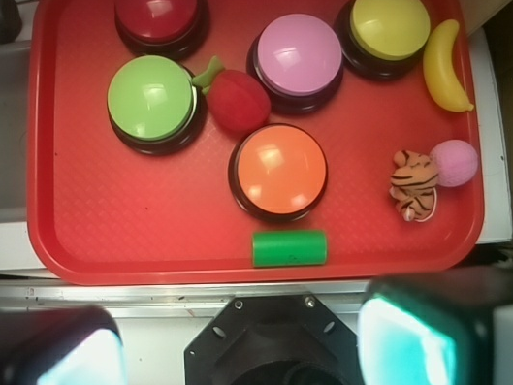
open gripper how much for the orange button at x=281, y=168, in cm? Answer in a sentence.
A grasp on the orange button at x=281, y=168 requires a jaw opening of about 7.3cm.
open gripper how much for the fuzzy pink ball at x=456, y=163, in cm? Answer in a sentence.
A grasp on the fuzzy pink ball at x=456, y=163 requires a jaw opening of about 3.6cm.
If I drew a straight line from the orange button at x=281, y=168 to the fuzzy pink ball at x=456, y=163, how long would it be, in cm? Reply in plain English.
Straight-line distance, the orange button at x=281, y=168 to the fuzzy pink ball at x=456, y=163: 14.7cm.
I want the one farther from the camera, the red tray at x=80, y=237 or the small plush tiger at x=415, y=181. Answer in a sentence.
Of the red tray at x=80, y=237 and the small plush tiger at x=415, y=181, the more remote from the camera is the red tray.
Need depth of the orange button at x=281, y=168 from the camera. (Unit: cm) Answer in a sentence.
Seen from the camera, the orange button at x=281, y=168 lies at a depth of 26.1cm.
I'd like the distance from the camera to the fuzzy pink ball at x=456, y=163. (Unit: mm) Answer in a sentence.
The estimated depth of the fuzzy pink ball at x=456, y=163 from the camera is 259mm.
